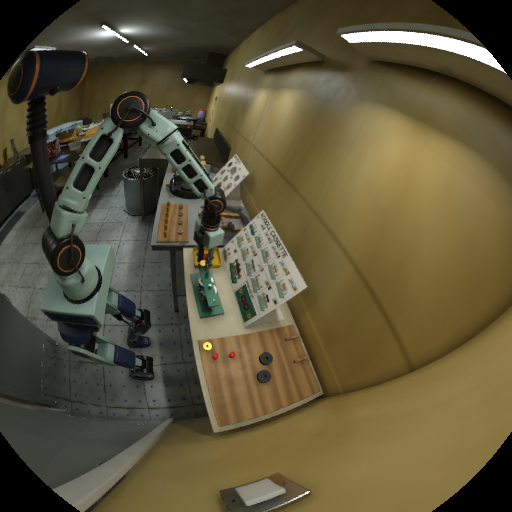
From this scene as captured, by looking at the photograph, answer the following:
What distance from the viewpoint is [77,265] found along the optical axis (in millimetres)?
310

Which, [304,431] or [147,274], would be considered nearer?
[304,431]

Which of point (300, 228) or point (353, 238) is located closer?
point (353, 238)

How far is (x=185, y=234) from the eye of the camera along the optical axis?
0.937m

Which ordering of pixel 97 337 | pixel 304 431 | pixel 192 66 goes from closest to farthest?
pixel 304 431 < pixel 97 337 < pixel 192 66

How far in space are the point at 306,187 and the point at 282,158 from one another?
276 millimetres

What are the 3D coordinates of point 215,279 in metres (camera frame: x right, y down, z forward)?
(-0.181, 0.105, 0.819)

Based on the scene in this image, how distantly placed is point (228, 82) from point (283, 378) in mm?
3657

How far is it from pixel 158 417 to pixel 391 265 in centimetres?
152.6

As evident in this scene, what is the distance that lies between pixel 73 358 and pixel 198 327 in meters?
1.303

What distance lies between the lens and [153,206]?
2142mm

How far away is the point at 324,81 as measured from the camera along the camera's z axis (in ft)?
1.679

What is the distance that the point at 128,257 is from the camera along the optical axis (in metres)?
1.598

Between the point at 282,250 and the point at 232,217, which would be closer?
the point at 282,250

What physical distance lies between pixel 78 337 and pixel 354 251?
0.936 m

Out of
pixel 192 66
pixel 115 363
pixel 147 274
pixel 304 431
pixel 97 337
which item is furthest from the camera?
pixel 192 66

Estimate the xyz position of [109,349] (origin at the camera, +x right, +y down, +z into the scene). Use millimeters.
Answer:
(-580, 370, 514)

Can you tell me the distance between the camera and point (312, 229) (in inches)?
27.28

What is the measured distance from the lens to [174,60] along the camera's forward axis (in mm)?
2949

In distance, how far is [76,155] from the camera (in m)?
1.253

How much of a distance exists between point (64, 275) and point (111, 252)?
0.824 feet

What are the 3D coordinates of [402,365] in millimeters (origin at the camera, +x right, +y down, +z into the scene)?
(388, 290, 326)

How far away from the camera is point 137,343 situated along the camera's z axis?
1.059m
